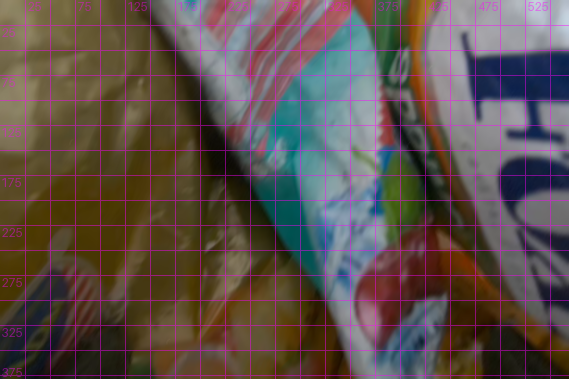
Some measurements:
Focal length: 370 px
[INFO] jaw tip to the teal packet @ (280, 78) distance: 65 millimetres
